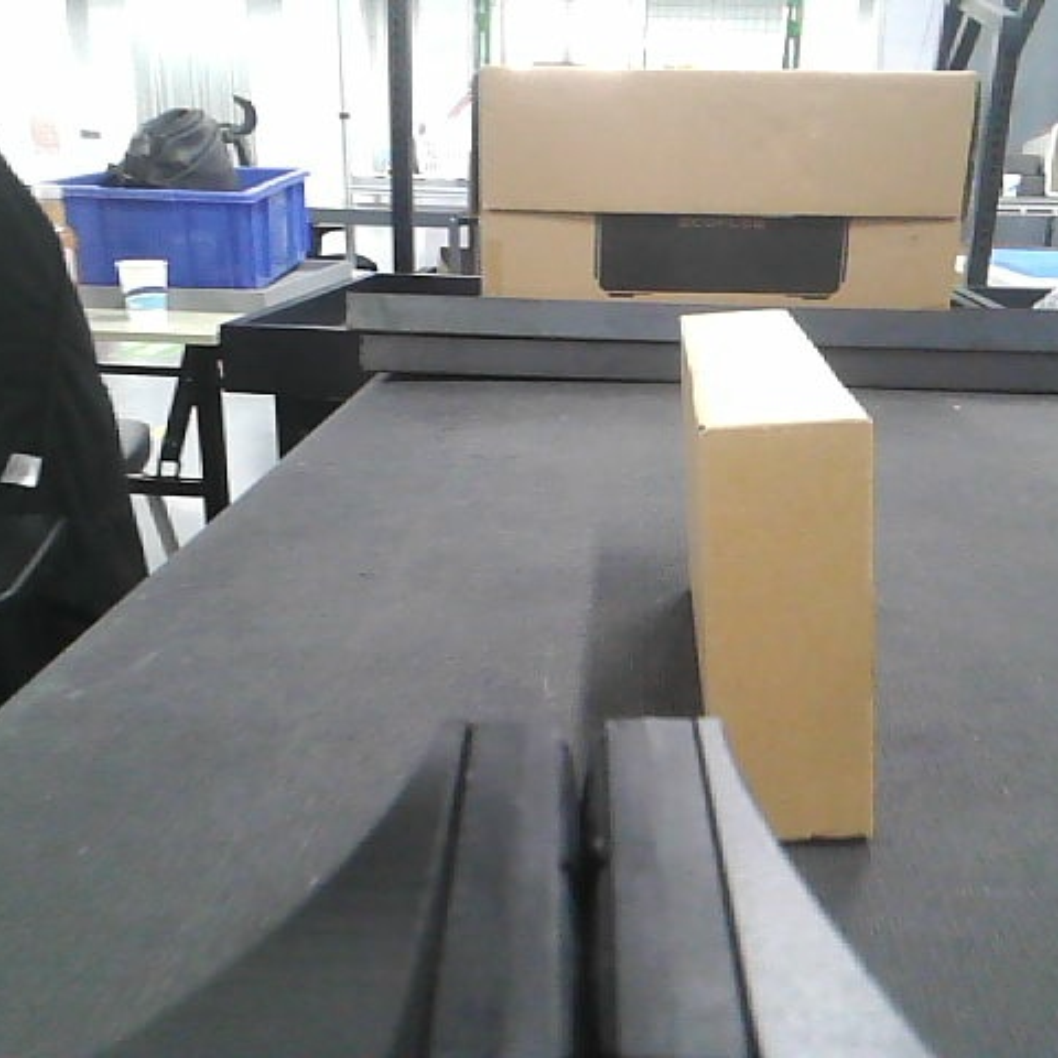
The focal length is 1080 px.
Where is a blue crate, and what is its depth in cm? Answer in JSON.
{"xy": [186, 221], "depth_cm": 182.8}
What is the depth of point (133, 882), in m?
0.36
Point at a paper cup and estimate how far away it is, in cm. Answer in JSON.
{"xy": [144, 281], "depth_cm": 173.5}
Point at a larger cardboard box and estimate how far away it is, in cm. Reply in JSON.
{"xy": [726, 190], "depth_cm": 105.9}
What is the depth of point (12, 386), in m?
1.09
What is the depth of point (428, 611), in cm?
56.8
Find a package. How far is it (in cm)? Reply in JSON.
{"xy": [776, 552], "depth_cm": 34.7}
